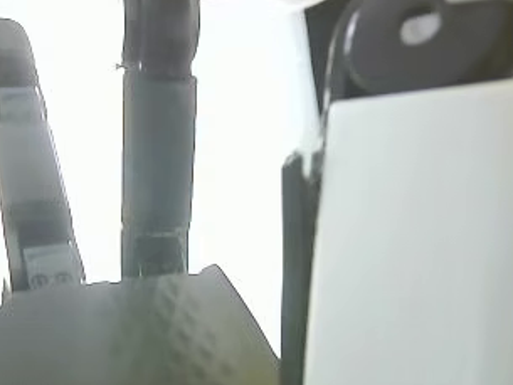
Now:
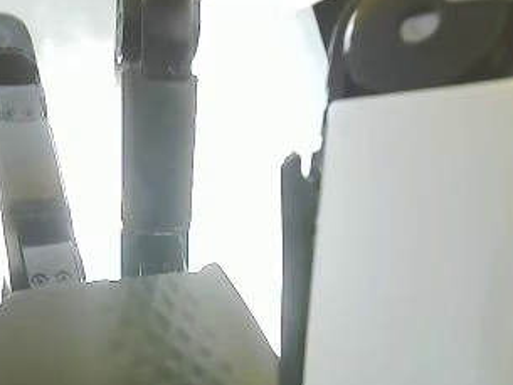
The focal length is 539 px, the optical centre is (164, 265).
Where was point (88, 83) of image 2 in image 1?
out of view
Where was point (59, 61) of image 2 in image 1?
out of view
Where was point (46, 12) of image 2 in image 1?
out of view
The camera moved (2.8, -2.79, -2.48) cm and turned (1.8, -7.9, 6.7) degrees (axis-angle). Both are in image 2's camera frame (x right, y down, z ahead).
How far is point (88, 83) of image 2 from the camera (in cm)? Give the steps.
Same point in image 1: out of view, so can't triangulate
Depth by eye ~ 38.7 cm
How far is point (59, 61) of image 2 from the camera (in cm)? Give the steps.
Same point in image 1: out of view, so can't triangulate
Depth by eye ~ 37.6 cm
